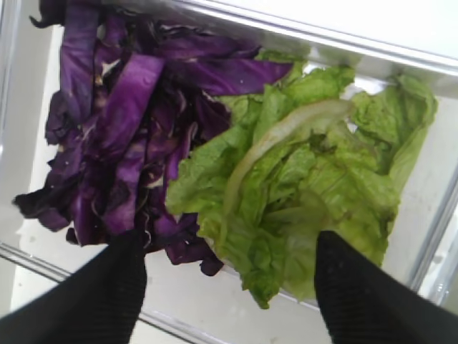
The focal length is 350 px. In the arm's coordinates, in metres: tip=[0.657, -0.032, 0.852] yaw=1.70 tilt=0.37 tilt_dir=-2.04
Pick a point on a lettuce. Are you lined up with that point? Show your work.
Lettuce: pixel (307, 193)
Spot straight below the gripper: (256, 220)
Offset right in the image ≈ 0.021 m
Offset up in the image ≈ 0.011 m
Image right, in the arm's axes = (cos(yaw), sin(yaw)) = (cos(1.70), sin(1.70)) = (-0.129, 0.992)
Image up, in the arm's axes = (-sin(yaw), cos(yaw)) = (-0.992, -0.129)
Move = offset right × image right + offset up × image up = 0.021 × (-0.129, 0.992) + 0.011 × (-0.992, -0.129) = (-0.014, 0.019) m
Goal = tip + move = (0.657, -0.032) + (-0.014, 0.019) = (0.643, -0.013) m
Length of the move = √((-0.014)² + 0.019²) = 0.024 m
Lined up (within 0.02 m)? 0.024 ≥ 0.02, so no
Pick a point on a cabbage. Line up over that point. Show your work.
Cabbage: pixel (122, 122)
Spot straight below the gripper: (256, 220)
Offset right in the image ≈ -0.070 m
Offset up in the image ≈ 0.041 m
Image right, in the arm's axes = (cos(yaw), sin(yaw)) = (cos(1.70), sin(1.70)) = (-0.129, 0.992)
Image up, in the arm's axes = (-sin(yaw), cos(yaw)) = (-0.992, -0.129)
Move = offset right × image right + offset up × image up = -0.070 × (-0.129, 0.992) + 0.041 × (-0.992, -0.129) = (-0.032, -0.075) m
Goal = tip + move = (0.657, -0.032) + (-0.032, -0.075) = (0.625, -0.107) m
Length of the move = √((-0.032)² + (-0.075)²) = 0.082 m
Lined up before the move (within 0.02 m)? 0.082 ≥ 0.02, so no
